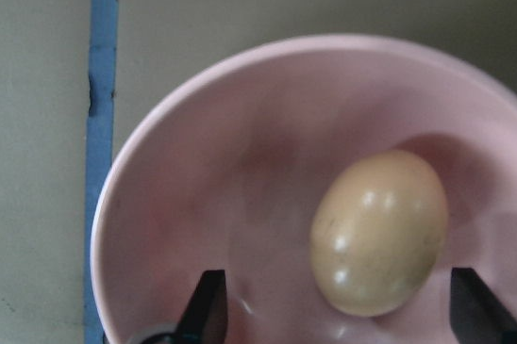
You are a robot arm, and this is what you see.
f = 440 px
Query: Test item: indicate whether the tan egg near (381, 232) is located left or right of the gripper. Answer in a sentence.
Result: The tan egg near (381, 232) is positioned to the gripper's right.
